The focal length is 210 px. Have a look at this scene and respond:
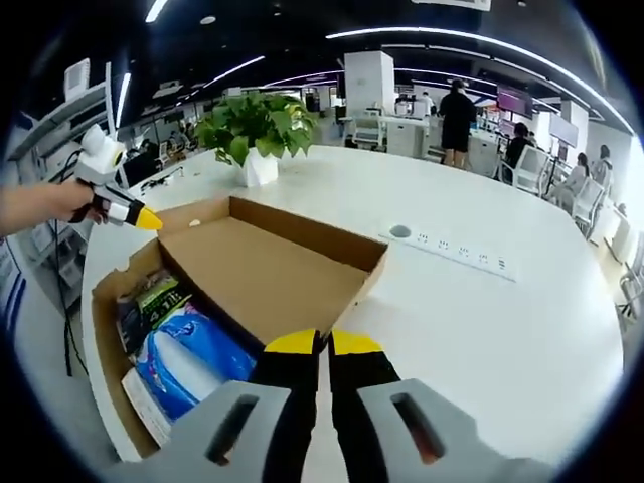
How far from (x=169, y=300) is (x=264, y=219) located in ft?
0.582

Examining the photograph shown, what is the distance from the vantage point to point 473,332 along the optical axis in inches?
7.79

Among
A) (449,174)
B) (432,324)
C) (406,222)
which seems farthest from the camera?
(449,174)

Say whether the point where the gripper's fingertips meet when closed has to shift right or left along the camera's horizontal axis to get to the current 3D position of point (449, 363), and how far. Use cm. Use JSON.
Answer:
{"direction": "right", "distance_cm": 13.0}

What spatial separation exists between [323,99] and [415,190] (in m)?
5.951

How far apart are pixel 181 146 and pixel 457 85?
6291 mm

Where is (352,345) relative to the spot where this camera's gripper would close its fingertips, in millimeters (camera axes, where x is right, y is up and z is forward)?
(3, 4, -36)

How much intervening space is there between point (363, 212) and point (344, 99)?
559.1cm

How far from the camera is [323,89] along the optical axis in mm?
4984

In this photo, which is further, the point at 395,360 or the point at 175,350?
the point at 395,360

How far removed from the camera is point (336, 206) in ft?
1.570

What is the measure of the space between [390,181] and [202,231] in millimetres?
519

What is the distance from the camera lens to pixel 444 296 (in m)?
0.254

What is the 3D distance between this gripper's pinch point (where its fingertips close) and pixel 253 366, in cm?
9.1

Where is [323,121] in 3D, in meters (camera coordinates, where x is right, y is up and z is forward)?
(0.028, 2.998, 4.878)

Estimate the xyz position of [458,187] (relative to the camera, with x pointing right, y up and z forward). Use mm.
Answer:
(428, 158, 556)

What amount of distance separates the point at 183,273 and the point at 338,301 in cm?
18.2

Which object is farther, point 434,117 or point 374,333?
point 434,117

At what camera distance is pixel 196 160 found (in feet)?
3.977

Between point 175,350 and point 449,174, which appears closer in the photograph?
point 175,350

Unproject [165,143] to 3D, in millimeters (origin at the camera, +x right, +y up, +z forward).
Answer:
(-4044, 2435, 3956)

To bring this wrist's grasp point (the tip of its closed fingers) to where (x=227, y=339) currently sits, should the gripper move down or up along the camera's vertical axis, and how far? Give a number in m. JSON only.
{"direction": "down", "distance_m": 0.035}

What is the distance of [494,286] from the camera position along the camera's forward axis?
24.8 centimetres

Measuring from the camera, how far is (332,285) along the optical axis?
209mm

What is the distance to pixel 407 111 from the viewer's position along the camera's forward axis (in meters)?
4.374

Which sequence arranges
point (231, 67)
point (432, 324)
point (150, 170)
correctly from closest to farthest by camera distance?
point (432, 324) < point (150, 170) < point (231, 67)

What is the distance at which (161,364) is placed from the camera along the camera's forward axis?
0.114m
